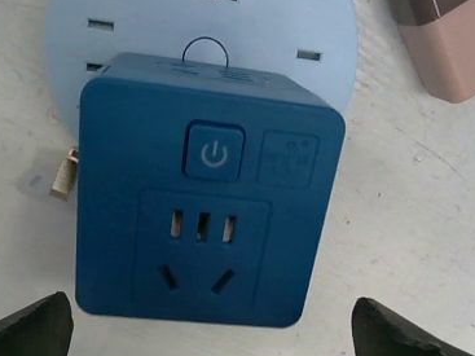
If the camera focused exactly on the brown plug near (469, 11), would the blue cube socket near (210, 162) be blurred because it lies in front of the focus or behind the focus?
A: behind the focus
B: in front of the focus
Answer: B: in front of the focus
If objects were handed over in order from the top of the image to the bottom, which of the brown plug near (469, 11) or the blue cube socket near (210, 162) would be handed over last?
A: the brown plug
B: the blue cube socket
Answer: B: the blue cube socket
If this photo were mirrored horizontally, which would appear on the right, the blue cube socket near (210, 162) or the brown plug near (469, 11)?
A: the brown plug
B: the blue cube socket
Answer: B: the blue cube socket
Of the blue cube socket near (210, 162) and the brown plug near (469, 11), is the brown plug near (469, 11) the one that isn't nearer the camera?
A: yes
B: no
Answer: A: yes
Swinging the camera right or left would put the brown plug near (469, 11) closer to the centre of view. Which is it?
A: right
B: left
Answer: A: right
